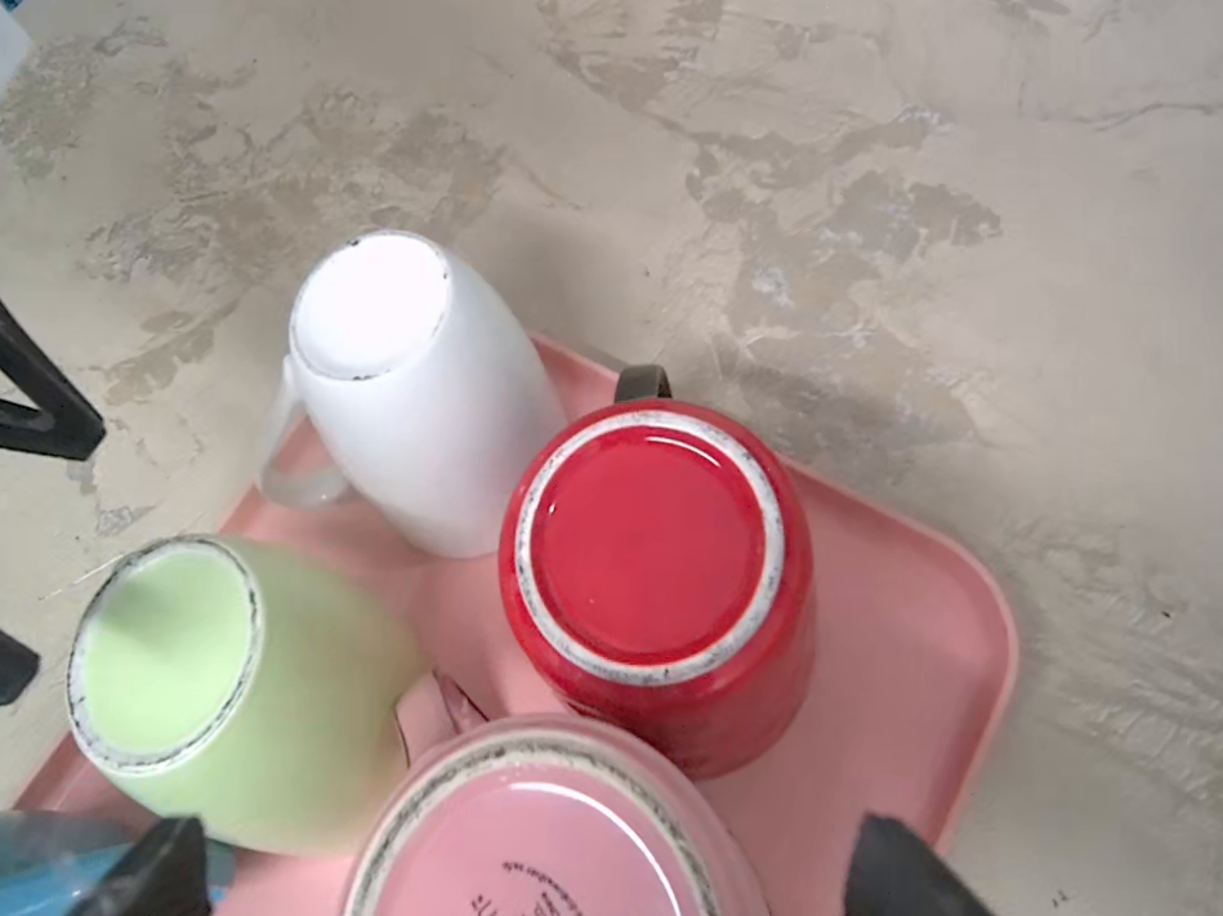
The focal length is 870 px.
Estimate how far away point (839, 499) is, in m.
0.30
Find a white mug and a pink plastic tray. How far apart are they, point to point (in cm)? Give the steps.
White mug: pixel (418, 381), depth ≈ 25.3 cm
Pink plastic tray: pixel (882, 746), depth ≈ 26.6 cm
Gap across the image ≈ 17.5 cm
Depth gap = 26.6 − 25.3 = 1.3 cm
Total distance = √(gap across the image² + depth gap²) = √(17.5² + 1.3²) = 17.5 cm
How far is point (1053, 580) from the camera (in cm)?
27.8
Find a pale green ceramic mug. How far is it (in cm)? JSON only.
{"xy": [246, 671], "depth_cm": 21.9}
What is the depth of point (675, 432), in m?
0.24
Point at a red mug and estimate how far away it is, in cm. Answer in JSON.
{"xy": [659, 570], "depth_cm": 22.3}
